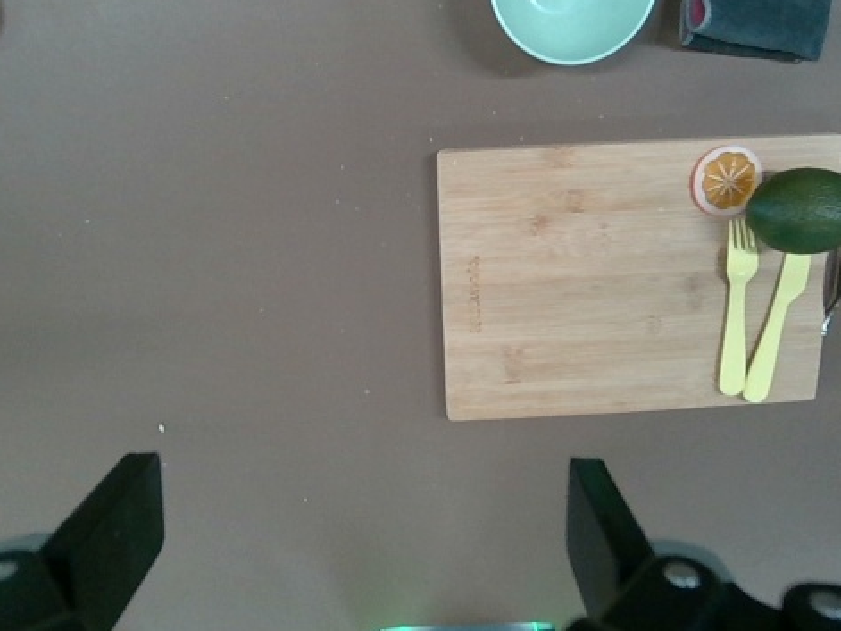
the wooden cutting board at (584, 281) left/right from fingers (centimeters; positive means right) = 15.5
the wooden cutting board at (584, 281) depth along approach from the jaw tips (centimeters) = 41.1
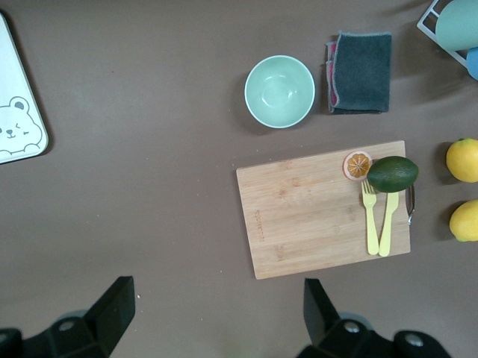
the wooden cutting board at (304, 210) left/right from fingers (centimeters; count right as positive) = 14.1
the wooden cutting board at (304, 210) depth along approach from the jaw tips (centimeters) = 40.7
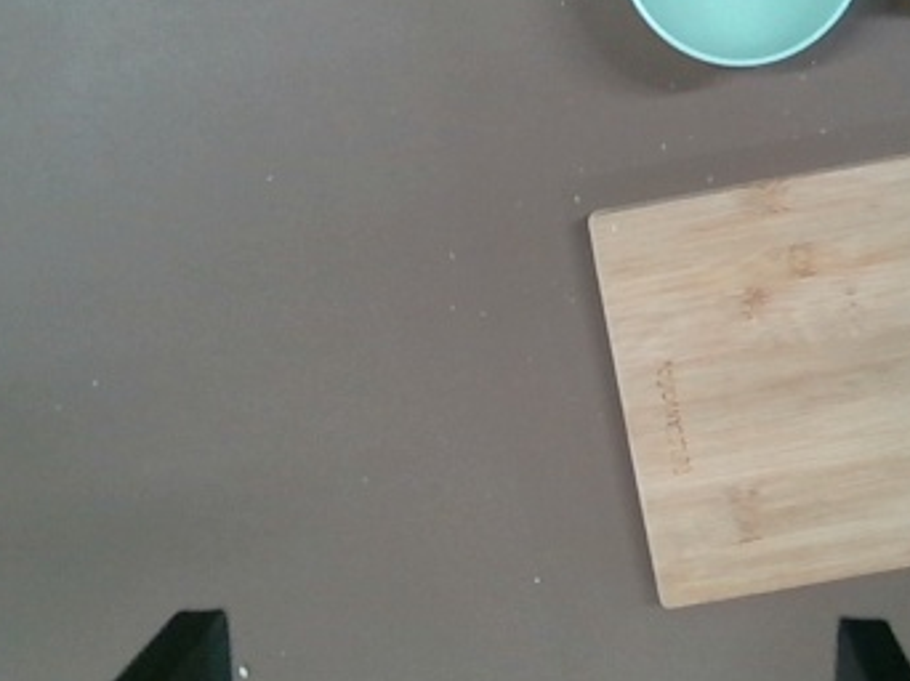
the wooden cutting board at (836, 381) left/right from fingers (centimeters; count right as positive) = 14.1
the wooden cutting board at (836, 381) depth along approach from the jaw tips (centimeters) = 40.7
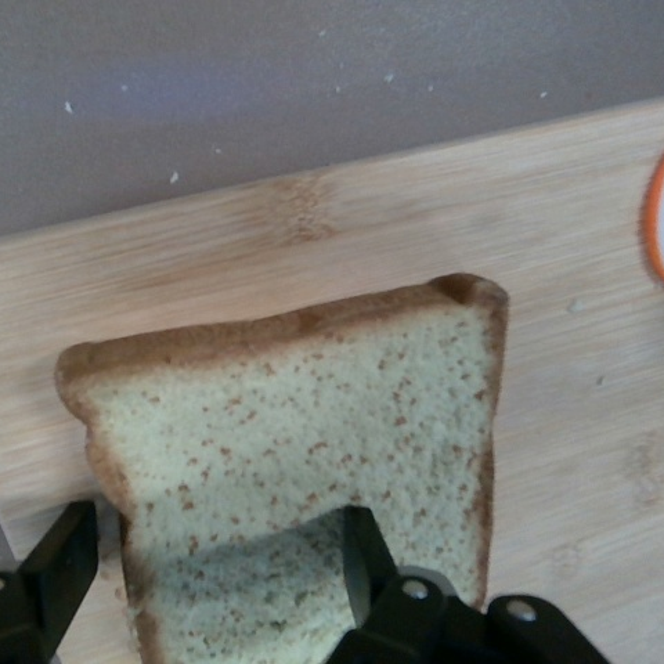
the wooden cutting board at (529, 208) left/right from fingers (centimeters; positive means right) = 8.9
